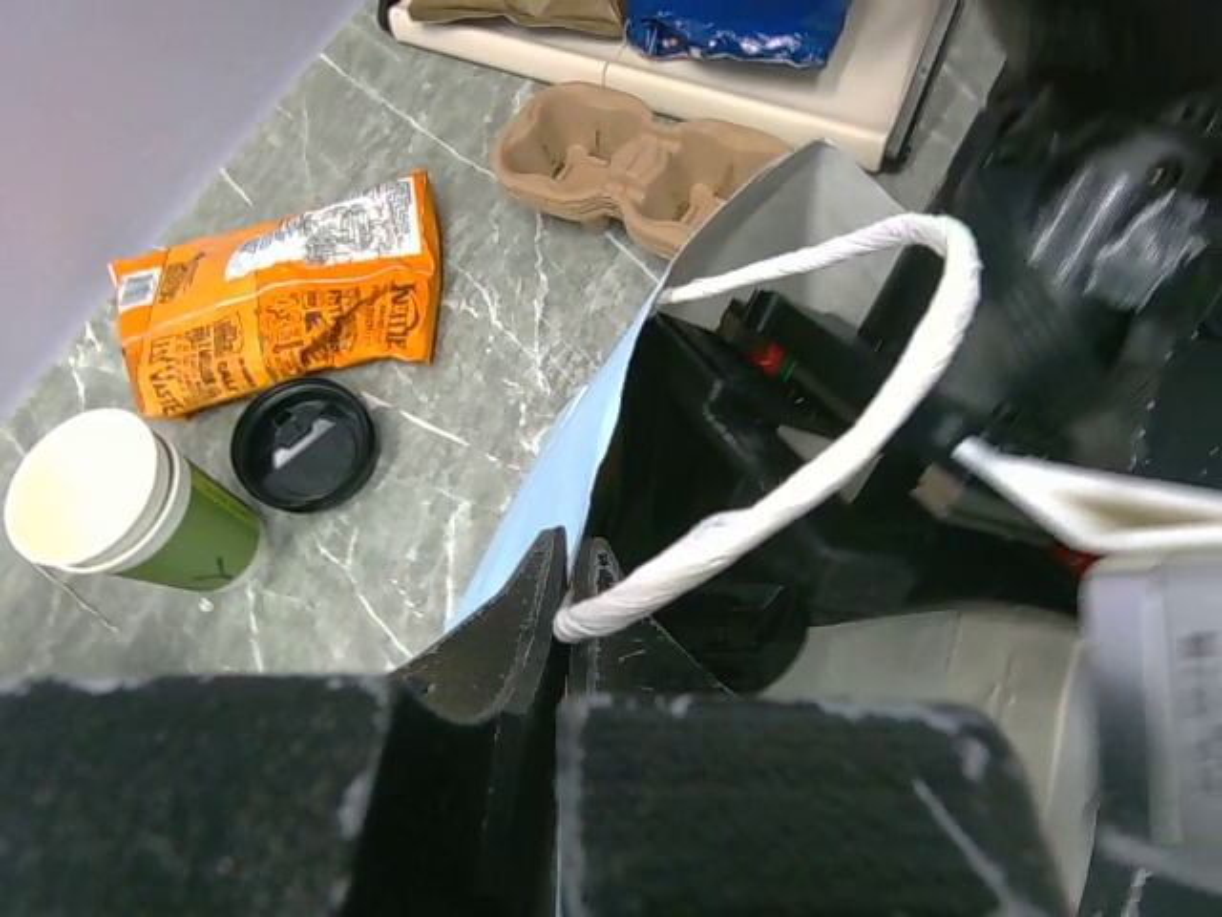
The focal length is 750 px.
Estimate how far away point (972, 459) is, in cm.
13.0
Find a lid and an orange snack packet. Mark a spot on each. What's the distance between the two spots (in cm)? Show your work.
Lid: pixel (302, 449), depth ~ 50.7 cm
Orange snack packet: pixel (333, 287), depth ~ 53.8 cm
Difference in the image plane ~ 11.8 cm
Depth difference = 53.8 - 50.7 = 3.1 cm
Straight-line distance = sqrt(difference in the image plane**2 + depth difference**2) = sqrt(11.8**2 + 3.1**2) = 12.2 cm
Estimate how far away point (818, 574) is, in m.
0.124
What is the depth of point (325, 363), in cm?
53.6
